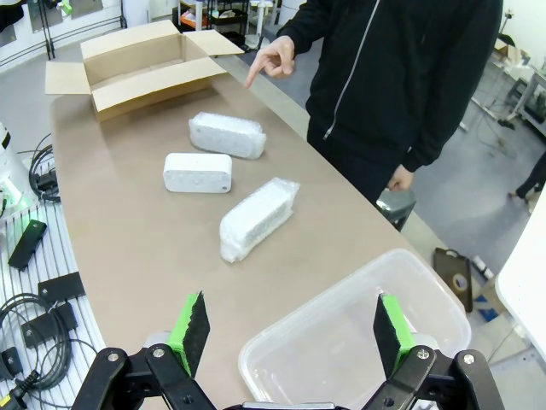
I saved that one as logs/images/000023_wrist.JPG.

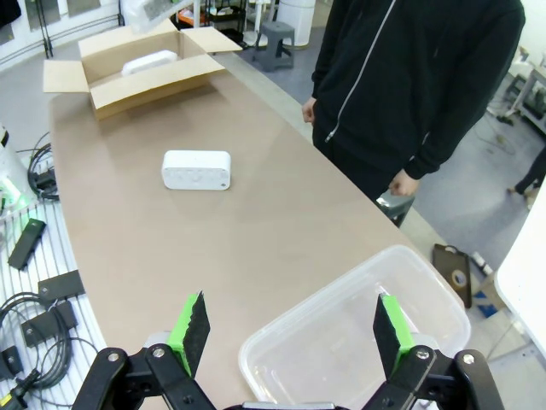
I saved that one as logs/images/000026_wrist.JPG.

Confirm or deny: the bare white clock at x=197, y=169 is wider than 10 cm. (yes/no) no
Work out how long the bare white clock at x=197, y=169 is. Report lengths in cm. 13.7 cm
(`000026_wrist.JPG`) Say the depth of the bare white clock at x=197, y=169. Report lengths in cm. 57.9 cm
